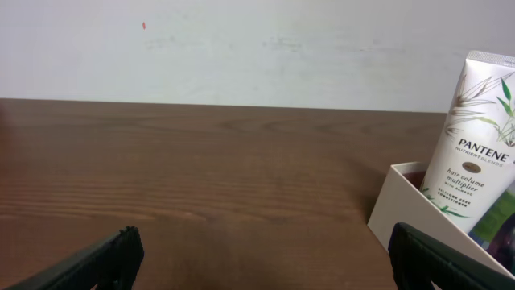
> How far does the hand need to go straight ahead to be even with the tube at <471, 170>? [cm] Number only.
11.5
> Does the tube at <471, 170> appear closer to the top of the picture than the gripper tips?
yes
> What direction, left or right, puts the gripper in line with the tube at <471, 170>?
right
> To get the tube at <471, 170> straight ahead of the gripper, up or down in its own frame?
down
